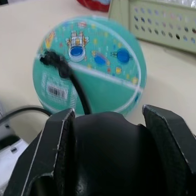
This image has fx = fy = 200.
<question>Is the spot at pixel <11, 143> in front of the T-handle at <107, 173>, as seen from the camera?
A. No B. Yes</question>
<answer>A</answer>
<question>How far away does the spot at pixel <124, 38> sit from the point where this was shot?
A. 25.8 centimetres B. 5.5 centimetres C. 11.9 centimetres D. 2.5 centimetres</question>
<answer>A</answer>
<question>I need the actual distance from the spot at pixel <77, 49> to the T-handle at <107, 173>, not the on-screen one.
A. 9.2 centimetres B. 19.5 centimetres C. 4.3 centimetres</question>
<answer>B</answer>
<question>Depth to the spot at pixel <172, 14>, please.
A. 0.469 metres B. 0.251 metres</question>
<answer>A</answer>
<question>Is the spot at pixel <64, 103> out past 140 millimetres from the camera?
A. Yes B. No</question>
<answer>A</answer>
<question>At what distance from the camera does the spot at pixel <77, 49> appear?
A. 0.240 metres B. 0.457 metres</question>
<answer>A</answer>
